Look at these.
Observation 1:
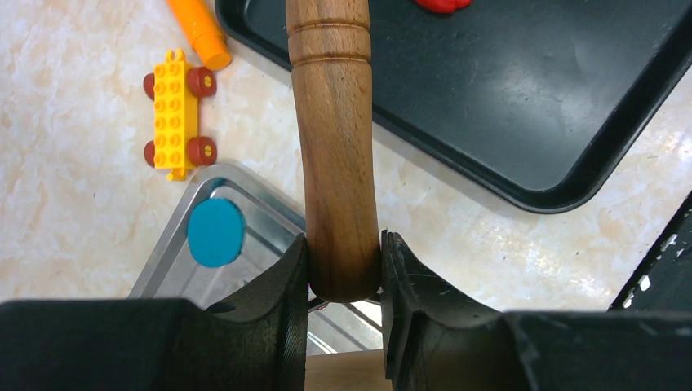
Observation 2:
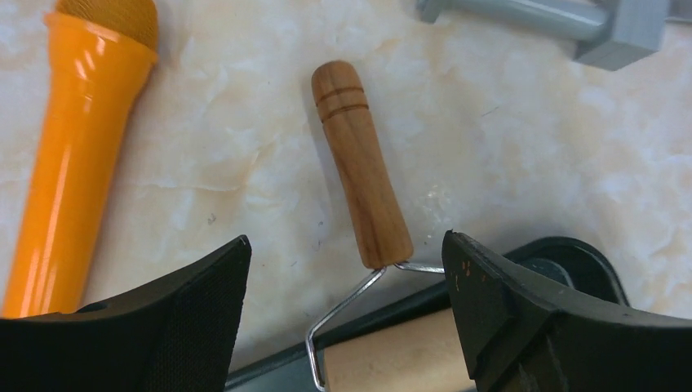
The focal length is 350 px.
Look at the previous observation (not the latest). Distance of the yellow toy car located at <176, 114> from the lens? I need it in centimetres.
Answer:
31.4 cm
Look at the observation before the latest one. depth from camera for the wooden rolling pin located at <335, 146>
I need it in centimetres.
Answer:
11.7 cm
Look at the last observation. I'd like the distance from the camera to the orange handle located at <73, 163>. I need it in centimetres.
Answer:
17.7 cm
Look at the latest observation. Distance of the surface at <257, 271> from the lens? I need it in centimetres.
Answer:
21.5 cm
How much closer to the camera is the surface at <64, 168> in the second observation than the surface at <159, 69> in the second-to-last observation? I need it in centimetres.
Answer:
14.2 cm
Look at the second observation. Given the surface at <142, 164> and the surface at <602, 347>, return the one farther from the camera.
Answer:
The surface at <142, 164>
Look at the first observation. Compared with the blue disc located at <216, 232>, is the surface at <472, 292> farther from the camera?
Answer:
No
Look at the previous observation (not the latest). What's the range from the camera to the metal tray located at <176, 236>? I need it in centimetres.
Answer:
33.7 cm
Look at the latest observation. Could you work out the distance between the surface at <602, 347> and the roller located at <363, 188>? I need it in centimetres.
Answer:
13.9 cm
